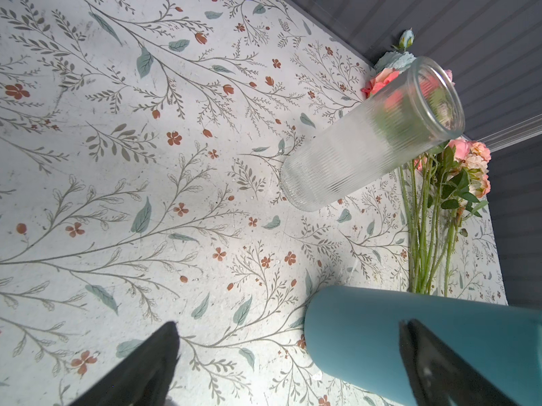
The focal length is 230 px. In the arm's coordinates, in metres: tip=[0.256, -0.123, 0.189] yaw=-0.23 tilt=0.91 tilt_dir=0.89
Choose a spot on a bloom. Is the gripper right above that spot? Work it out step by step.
Bloom: at (74, 230)
Going straight down, the gripper lands at: (204, 306)
Error right in the picture ≈ -0.118 m
Error up in the picture ≈ 0.064 m
Picture right, in the arm's axes = (cos(yaw), sin(yaw)) = (cos(-0.23), sin(-0.23)) = (0.974, -0.228)
Picture up, in the arm's axes = (-sin(yaw), cos(yaw)) = (0.228, 0.974)
Move = error right · picture right + error up · picture up = -0.118 · (0.974, -0.228) + 0.064 · (0.228, 0.974) = (-0.100, 0.089) m
Goal = tip + move = (0.256, -0.123) + (-0.100, 0.089) = (0.156, -0.034) m
Length of the move = √((-0.100)² + 0.089²) = 0.134 m
Lined up (within 0.02 m)? 0.134 ≥ 0.02, so no
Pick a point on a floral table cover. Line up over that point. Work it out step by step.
Floral table cover: at (142, 110)
Going straight down, the gripper lands at: (204, 306)
Error right in the picture ≈ -0.088 m
Error up in the picture ≈ 0.193 m
Picture right, in the arm's axes = (cos(yaw), sin(yaw)) = (cos(-0.23), sin(-0.23)) = (0.974, -0.228)
Picture up, in the arm's axes = (-sin(yaw), cos(yaw)) = (0.228, 0.974)
Move = error right · picture right + error up · picture up = -0.088 · (0.974, -0.228) + 0.193 · (0.228, 0.974) = (-0.042, 0.208) m
Goal = tip + move = (0.256, -0.123) + (-0.042, 0.208) = (0.214, 0.085) m
Length of the move = √((-0.042)² + 0.208²) = 0.212 m
Lined up before moving (within 0.02 m)? 0.212 ≥ 0.02, so no
